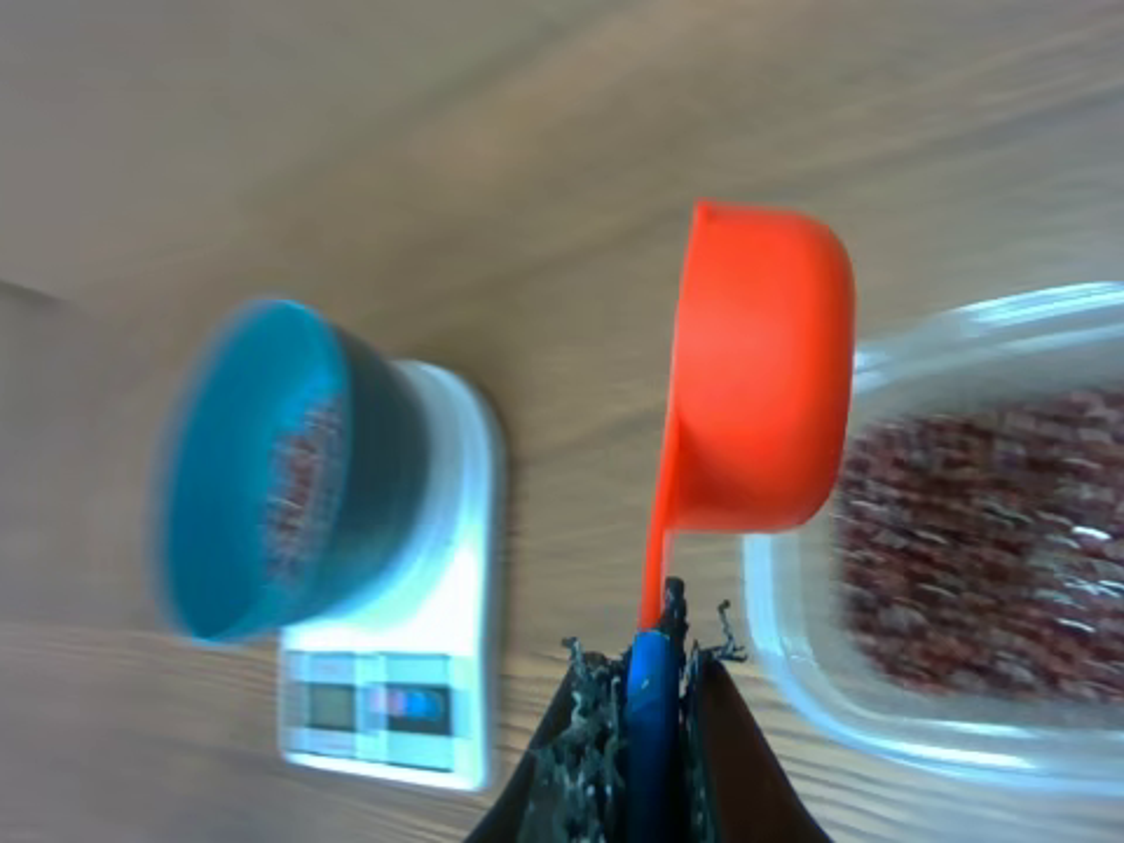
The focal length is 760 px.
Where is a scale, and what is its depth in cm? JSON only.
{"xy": [385, 663], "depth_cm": 39.5}
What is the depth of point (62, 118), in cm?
58.1
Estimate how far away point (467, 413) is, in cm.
39.8
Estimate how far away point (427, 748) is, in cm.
37.0
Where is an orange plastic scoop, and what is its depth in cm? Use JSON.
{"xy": [764, 319], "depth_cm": 12.1}
